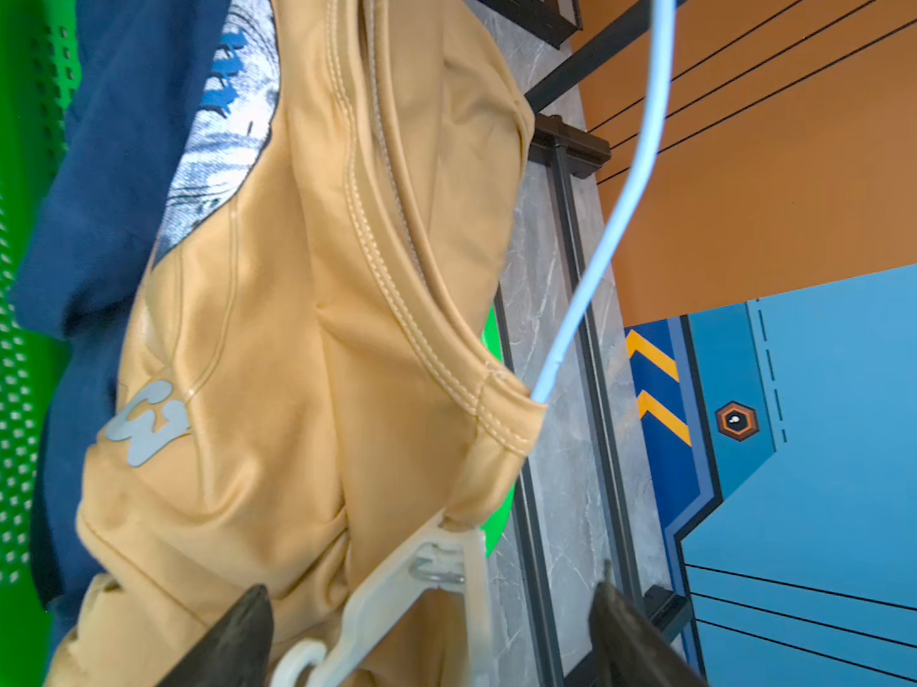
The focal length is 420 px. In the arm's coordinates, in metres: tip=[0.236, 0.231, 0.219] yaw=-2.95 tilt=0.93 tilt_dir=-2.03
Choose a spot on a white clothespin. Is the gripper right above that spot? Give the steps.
White clothespin: at (439, 559)
Spot straight below the gripper: (384, 585)
Error right in the picture ≈ 0.013 m
Error up in the picture ≈ 0.007 m
Picture right, in the arm's axes = (cos(yaw), sin(yaw)) = (cos(-2.95), sin(-2.95)) = (-0.982, -0.190)
Picture up, in the arm's axes = (-sin(yaw), cos(yaw)) = (0.190, -0.982)
Move = error right × picture right + error up × picture up = 0.013 × (-0.982, -0.190) + 0.007 × (0.190, -0.982) = (-0.011, -0.009) m
New position = tip + move = (0.236, 0.231) + (-0.011, -0.009) = (0.225, 0.222) m
Distance to move = √((-0.011)² + (-0.009)²) = 0.014 m
Lined up (within 0.02 m)? 0.014 < 0.02, so yes
